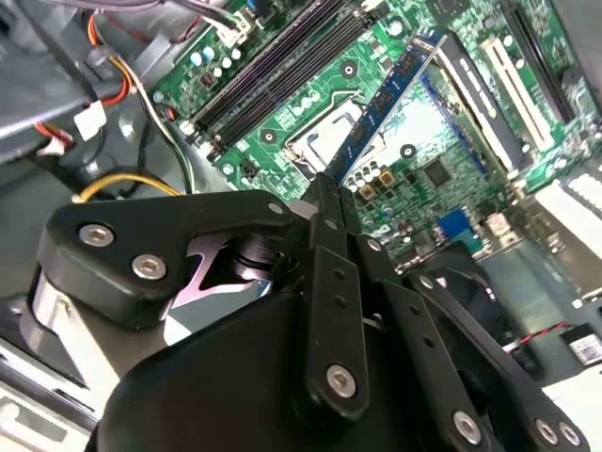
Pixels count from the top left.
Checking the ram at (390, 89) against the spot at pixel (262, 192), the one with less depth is the spot at pixel (262, 192).
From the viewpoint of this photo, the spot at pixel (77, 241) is 2.8 inches away.
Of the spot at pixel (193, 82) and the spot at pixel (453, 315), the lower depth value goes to the spot at pixel (453, 315).
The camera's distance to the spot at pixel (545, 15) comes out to 9.2 inches.
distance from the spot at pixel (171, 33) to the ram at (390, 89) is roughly 6.8 inches
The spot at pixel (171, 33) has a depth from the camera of 10.4 inches.
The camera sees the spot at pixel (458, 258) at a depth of 9.9 inches.
